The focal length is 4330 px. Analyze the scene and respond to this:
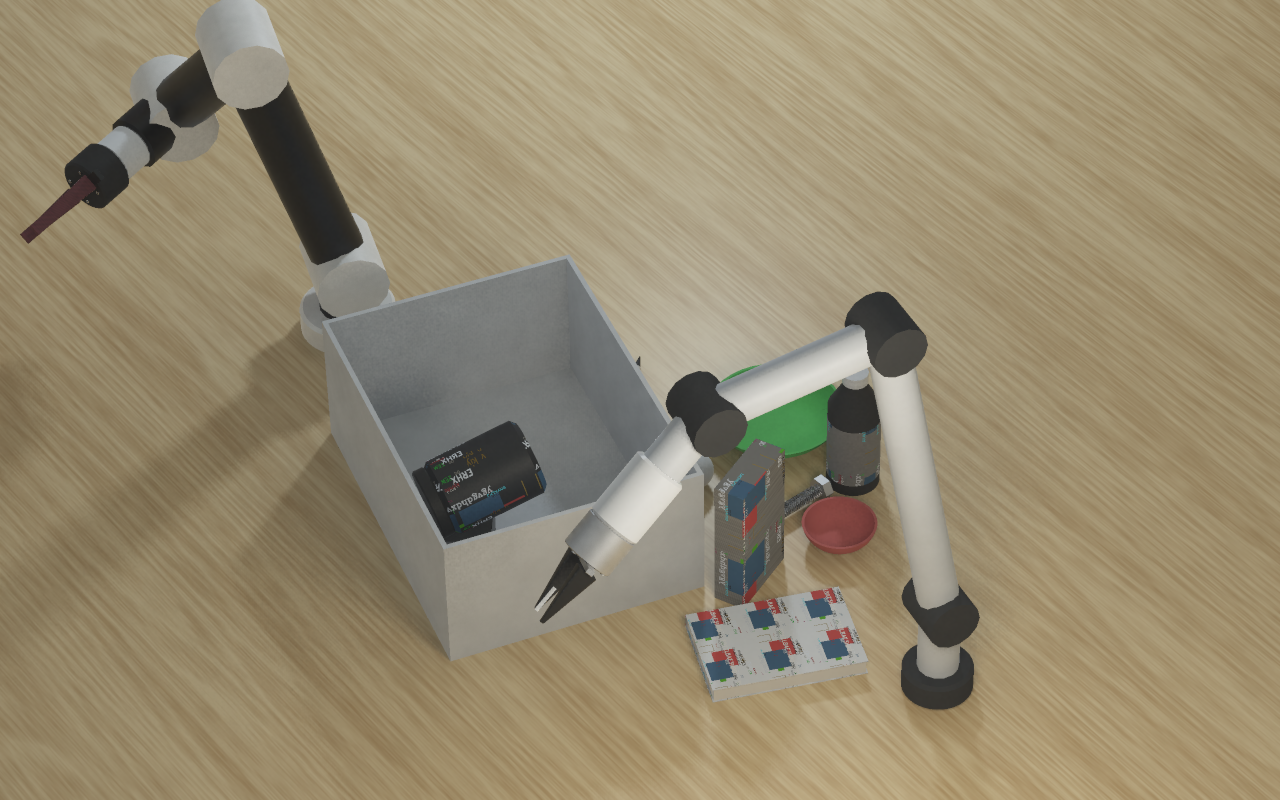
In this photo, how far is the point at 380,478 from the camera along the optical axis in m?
4.812

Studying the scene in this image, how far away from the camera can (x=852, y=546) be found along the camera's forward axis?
4.808 metres

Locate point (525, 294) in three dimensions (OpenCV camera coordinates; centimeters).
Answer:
(-13.1, -12.1, 497.1)

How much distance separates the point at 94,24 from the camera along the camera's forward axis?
5582 millimetres

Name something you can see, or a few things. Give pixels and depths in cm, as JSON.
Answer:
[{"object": "bowl", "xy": [839, 524], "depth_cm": 486.7}, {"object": "bolt", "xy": [809, 495], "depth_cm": 488.3}]

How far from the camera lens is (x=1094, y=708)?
4.656 metres

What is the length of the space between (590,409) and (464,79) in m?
0.648

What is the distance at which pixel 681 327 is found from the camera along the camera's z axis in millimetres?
5126

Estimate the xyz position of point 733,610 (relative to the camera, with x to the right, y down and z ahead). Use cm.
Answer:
(10.2, 23.1, 474.7)

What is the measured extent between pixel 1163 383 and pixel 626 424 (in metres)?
0.640

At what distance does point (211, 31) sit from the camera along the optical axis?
4.808 meters

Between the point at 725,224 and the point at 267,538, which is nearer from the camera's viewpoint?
the point at 267,538

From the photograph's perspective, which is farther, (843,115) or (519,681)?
(843,115)

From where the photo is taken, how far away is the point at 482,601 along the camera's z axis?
4.682 m

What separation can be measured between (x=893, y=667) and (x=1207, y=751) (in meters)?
0.353

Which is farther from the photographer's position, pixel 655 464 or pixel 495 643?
pixel 495 643

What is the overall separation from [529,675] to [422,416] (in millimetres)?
436

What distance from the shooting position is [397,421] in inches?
197.11
